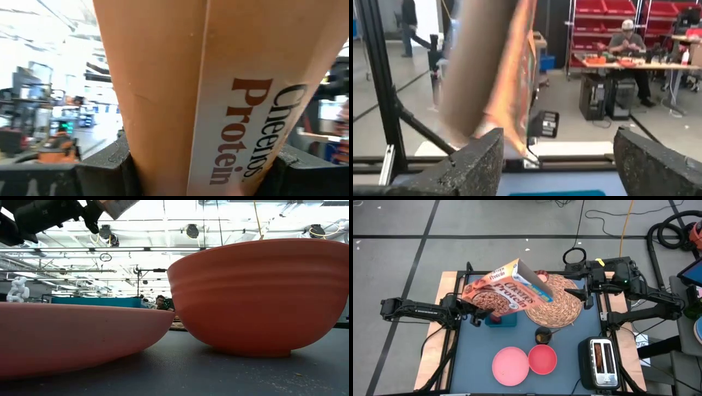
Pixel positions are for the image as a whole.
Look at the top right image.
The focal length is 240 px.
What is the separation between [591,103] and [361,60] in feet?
14.38

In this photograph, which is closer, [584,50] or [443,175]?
[443,175]

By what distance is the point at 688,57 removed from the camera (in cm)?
298.5

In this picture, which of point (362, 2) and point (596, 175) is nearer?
point (362, 2)

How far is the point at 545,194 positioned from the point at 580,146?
0.35 meters

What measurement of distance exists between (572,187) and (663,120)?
111.40 inches

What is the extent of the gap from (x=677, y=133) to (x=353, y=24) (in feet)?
16.12

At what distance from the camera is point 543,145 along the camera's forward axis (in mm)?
911

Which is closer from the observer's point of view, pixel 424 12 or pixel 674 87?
pixel 674 87

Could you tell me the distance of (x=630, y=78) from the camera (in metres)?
3.06

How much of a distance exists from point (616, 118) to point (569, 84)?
4.866 ft

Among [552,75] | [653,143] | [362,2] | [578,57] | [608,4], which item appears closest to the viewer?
[653,143]

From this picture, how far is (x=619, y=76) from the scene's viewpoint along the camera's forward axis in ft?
10.10

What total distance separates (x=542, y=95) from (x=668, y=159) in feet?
12.47

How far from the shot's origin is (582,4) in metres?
4.41

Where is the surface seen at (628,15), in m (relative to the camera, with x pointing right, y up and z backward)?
(1.890, 1.549, -4.339)

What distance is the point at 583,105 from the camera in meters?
3.21

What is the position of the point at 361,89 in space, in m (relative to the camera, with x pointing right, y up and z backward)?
(-2.760, 0.141, -3.990)

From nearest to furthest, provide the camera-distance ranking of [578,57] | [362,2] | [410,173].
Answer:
1. [362,2]
2. [410,173]
3. [578,57]

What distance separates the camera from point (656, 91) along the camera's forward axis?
400.8 centimetres

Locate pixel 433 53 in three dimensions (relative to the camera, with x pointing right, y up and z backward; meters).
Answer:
(-1.079, 0.511, -2.733)

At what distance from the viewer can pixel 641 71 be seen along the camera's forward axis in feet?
10.87

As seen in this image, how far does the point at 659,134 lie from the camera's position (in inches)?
106.18
